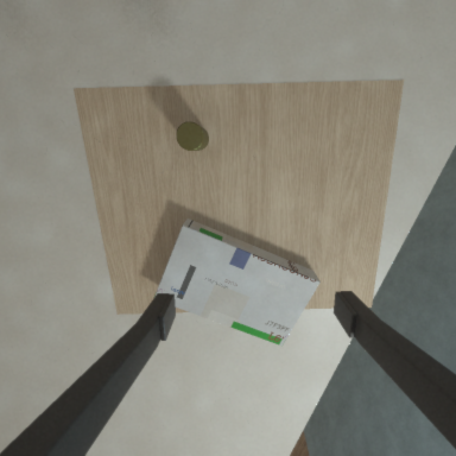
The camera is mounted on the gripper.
Test item: indicate whether the cylinder at column 191, row 137 is located left or right of the gripper.
left
Please report the distance between the fingertips and the box at column 236, row 283. Give it in millimetres. Just the number.
182
Check whether pixel column 337, row 255 sits less than 400 mm away from the jaw tips. Yes or no?
yes
Approach-axis distance from fingertips to the cylinder at column 191, row 137, please. Give it in millimetres. Just the number.
143
